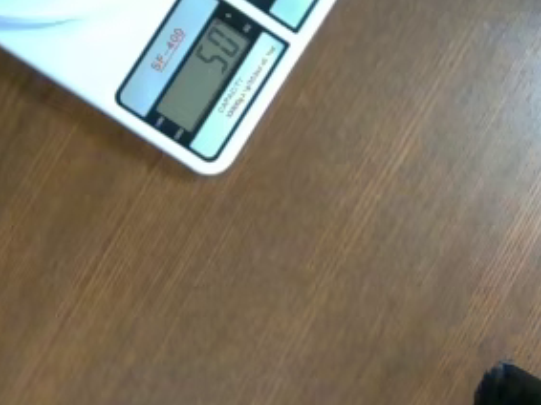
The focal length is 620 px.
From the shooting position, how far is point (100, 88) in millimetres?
277

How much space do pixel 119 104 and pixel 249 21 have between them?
72 mm

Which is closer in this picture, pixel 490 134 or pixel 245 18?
pixel 245 18

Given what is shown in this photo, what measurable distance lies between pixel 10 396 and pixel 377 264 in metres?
0.191

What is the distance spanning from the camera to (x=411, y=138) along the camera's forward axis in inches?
12.40

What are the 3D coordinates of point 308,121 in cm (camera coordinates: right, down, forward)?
(1.8, -4.0, 31.0)

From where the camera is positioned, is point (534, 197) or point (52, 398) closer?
point (52, 398)

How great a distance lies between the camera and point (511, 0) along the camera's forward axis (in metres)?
0.320

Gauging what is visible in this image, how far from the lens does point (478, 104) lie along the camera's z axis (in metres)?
0.318

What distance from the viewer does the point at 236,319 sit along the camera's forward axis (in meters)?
0.306

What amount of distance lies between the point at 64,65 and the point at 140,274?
106mm

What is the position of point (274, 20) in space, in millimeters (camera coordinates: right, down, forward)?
(1, -86, 292)

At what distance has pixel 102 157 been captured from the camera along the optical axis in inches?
11.78

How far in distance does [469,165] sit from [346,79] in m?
0.073

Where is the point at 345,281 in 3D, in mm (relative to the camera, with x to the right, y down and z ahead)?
(35, 38, 311)

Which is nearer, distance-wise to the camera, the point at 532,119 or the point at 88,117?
the point at 88,117

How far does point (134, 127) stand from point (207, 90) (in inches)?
1.49

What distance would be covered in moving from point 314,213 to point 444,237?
65 mm

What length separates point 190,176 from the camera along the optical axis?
30.4 cm

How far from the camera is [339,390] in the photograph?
0.311 metres

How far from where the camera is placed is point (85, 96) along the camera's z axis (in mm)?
277
